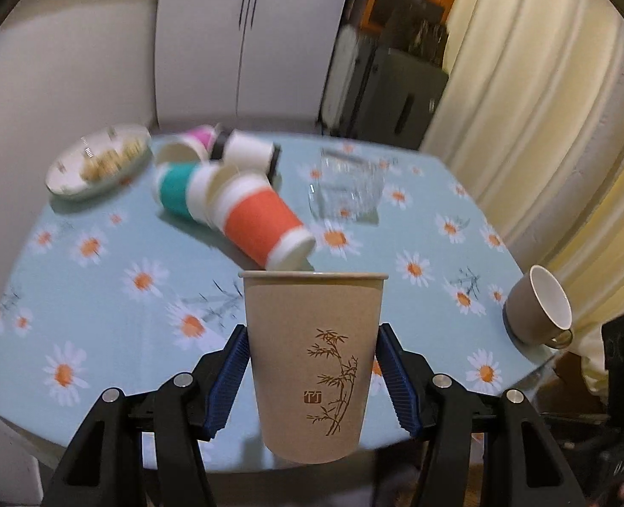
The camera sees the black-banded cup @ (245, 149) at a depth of 0.309 m.
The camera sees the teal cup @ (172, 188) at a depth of 0.251 m.
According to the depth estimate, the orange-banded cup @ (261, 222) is 0.231 m from the camera.
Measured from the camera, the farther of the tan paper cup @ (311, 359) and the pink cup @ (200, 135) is the pink cup.
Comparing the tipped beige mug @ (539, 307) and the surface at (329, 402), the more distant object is the tipped beige mug @ (539, 307).
